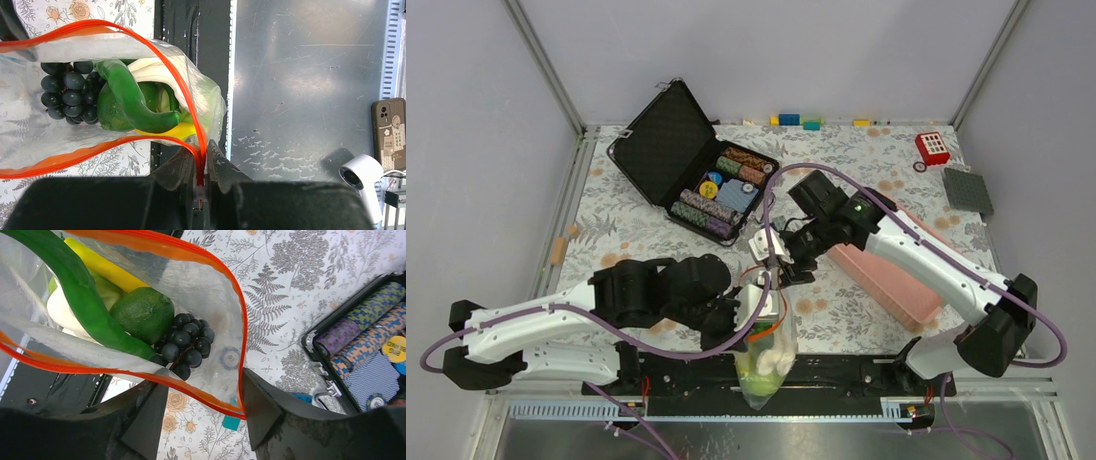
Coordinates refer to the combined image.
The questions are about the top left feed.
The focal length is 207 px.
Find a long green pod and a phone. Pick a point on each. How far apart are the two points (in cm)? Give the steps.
Long green pod: at (127, 91), depth ≈ 14.0 cm
Phone: at (388, 127), depth ≈ 43.0 cm
Difference across the image ≈ 44.3 cm
Depth difference = 43.0 - 14.0 = 29.0 cm
Total distance = √(difference across the image² + depth difference²) = √(44.3² + 29.0²) = 52.9 cm
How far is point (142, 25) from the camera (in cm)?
34.3
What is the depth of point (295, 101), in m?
0.403
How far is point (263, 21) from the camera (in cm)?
38.0
